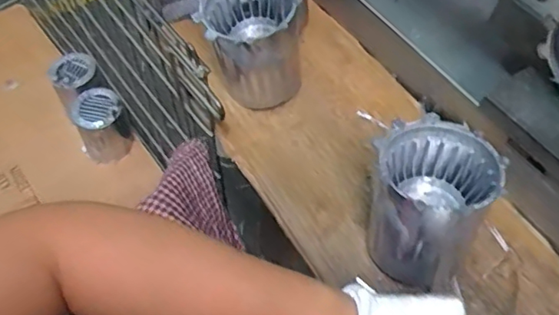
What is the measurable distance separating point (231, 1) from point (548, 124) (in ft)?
1.04

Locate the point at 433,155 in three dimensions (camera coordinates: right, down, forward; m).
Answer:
(0.133, -0.002, 0.483)

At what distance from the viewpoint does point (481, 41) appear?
23.28 inches

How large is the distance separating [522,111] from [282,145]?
0.23 meters

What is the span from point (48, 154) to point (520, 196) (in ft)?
3.10

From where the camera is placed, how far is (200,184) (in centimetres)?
53.0

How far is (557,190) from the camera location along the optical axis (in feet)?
1.65

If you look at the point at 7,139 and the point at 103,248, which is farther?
the point at 7,139

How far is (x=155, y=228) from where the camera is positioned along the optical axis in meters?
0.36

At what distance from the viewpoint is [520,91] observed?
0.50 m

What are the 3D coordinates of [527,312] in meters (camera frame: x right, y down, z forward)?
(0.215, 0.135, 0.489)

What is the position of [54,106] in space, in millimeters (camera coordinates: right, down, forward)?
(-479, -109, 1121)

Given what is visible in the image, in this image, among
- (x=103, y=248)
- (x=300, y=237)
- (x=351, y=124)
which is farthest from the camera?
(x=351, y=124)

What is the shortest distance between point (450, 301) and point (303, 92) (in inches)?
11.02

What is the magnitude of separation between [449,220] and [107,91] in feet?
2.30

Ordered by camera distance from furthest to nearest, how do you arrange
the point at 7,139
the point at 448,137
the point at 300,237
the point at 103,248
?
the point at 7,139
the point at 300,237
the point at 448,137
the point at 103,248

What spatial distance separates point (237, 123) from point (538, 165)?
0.28 metres

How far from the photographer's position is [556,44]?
47.3 cm

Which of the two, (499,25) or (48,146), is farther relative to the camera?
(48,146)

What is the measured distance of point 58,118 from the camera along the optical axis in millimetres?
1123

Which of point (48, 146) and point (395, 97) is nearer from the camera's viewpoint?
point (395, 97)

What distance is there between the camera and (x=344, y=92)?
0.62 meters

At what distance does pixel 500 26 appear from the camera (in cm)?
51.9
